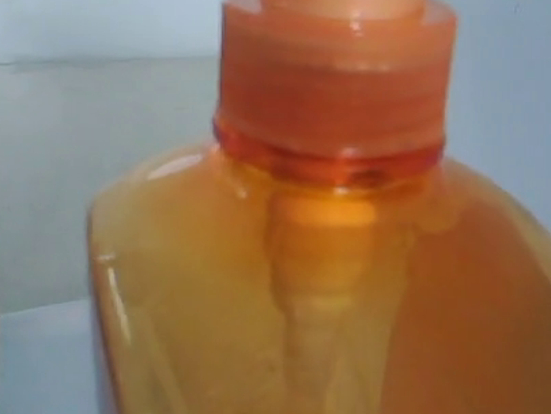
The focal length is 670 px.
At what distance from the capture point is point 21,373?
13.98 inches

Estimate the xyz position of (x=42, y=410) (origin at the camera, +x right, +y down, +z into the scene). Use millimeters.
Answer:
(-110, 96, 334)

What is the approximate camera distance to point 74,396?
34.2 cm

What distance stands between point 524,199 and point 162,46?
582mm

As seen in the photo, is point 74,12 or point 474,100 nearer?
point 474,100

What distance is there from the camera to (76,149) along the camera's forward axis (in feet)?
2.017

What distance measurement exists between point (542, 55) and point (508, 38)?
0.034 meters

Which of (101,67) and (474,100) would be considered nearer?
(474,100)

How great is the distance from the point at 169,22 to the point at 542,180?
23.22 inches

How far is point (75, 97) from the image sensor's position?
0.740 metres

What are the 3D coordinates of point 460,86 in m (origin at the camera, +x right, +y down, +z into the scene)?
(0.139, -0.090, 0.497)

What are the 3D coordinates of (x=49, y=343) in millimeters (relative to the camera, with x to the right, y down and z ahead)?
(-122, 73, 376)

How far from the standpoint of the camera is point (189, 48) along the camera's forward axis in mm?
902

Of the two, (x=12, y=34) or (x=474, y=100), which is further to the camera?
(x=12, y=34)

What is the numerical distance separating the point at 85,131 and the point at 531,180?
41.6 centimetres

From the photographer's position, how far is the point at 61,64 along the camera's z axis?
0.849 metres

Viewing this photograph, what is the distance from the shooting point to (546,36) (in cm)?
40.4

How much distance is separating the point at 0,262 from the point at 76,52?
47.9 cm

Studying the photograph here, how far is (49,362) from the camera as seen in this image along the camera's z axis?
36.3cm

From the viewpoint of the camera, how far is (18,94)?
74.0cm
